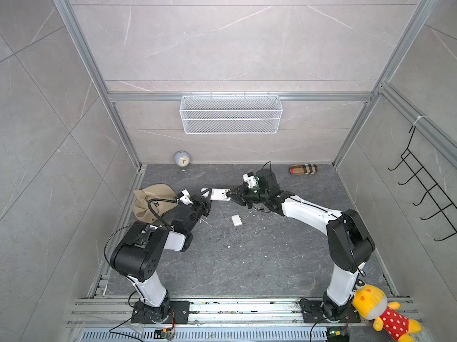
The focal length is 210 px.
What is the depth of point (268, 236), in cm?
94.6
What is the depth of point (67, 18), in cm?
70.4
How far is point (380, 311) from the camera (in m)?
0.70
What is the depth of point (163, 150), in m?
1.18
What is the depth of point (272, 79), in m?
0.89
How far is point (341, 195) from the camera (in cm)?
109.3
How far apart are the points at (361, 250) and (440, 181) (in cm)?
43.8
